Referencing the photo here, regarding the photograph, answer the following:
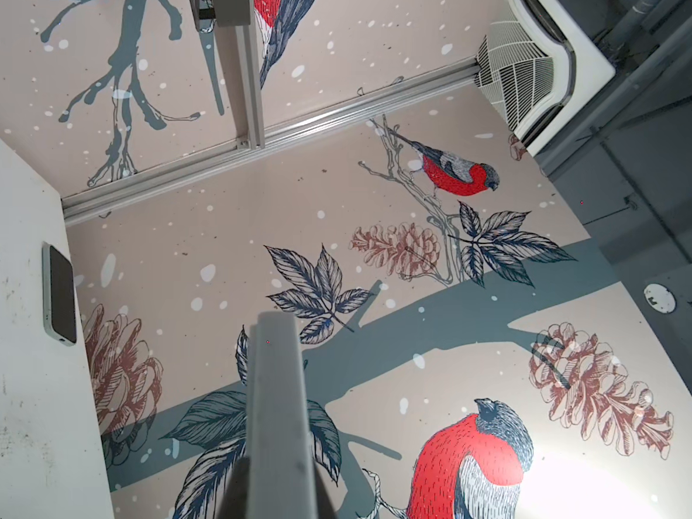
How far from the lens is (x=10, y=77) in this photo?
1.557ft

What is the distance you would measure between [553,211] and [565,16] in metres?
1.683

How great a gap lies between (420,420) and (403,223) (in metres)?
0.338

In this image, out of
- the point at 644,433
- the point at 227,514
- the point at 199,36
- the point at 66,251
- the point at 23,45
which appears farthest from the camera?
the point at 644,433

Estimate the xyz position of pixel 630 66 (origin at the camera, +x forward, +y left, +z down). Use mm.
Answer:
(2060, -1263, -828)

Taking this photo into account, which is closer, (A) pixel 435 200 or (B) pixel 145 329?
(B) pixel 145 329

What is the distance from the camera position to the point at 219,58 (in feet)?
2.055

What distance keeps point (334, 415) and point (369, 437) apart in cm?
6.5

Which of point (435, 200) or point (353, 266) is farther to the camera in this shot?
point (435, 200)

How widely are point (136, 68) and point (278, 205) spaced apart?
1.144ft

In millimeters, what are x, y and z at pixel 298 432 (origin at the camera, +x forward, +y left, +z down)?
(78, 10, 32)

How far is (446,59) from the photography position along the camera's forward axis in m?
0.923

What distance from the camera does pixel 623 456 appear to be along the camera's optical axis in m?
0.735

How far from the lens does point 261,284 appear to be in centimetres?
74.2

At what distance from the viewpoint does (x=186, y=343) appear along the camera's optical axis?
69.2 cm

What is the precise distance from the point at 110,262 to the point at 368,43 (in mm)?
644

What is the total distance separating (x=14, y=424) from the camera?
15.17 inches

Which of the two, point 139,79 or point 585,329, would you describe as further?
point 585,329

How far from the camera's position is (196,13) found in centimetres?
39.7

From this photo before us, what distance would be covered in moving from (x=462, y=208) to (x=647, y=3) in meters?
1.723

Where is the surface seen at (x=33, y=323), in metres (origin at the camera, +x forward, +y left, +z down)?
(0.473, 0.428, 0.083)

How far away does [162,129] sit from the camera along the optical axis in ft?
2.271

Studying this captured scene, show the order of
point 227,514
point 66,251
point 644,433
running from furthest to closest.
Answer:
point 644,433
point 66,251
point 227,514
